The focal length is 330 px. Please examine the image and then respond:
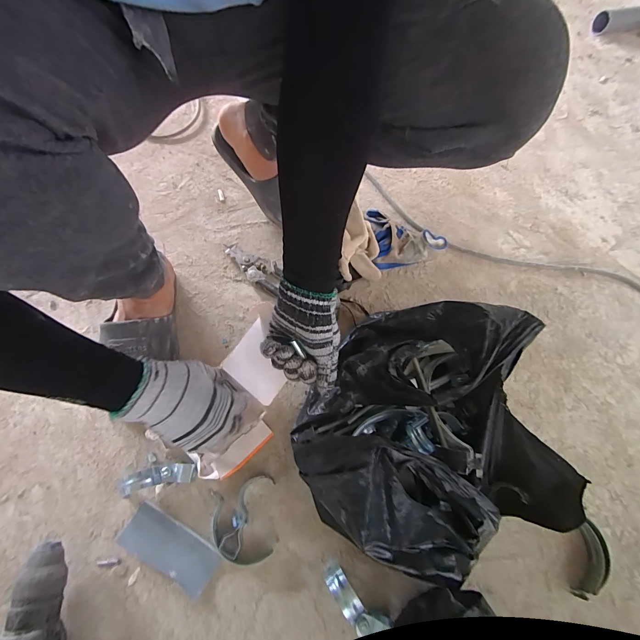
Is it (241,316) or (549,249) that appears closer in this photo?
(241,316)

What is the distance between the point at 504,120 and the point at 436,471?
0.364 metres

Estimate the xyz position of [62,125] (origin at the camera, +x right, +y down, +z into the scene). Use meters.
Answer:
(-0.146, -0.110, 0.185)

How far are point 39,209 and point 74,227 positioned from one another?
35 millimetres

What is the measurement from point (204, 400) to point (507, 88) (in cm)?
44.4

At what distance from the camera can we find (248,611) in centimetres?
41.0

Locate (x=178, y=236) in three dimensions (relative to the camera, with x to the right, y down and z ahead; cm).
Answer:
(-28.0, -16.5, 64.6)

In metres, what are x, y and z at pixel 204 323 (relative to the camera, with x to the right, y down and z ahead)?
(-0.203, 0.006, 0.573)

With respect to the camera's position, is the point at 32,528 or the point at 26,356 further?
the point at 32,528

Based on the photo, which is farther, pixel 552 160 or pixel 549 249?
pixel 552 160

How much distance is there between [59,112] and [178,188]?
574 mm

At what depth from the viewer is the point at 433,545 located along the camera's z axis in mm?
411

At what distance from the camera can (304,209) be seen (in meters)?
0.365

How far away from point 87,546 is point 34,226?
44.5 centimetres

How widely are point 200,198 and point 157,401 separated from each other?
1.561ft

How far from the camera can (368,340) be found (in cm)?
49.2

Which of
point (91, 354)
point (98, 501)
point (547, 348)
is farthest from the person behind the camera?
point (547, 348)

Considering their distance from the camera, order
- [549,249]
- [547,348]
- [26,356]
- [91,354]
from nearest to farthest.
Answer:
[26,356]
[91,354]
[547,348]
[549,249]

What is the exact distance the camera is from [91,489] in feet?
1.502

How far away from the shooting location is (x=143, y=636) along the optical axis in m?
0.395

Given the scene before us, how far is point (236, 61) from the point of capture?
0.368 meters

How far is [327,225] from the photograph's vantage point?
0.371 m

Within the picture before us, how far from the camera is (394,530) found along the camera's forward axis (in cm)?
37.8
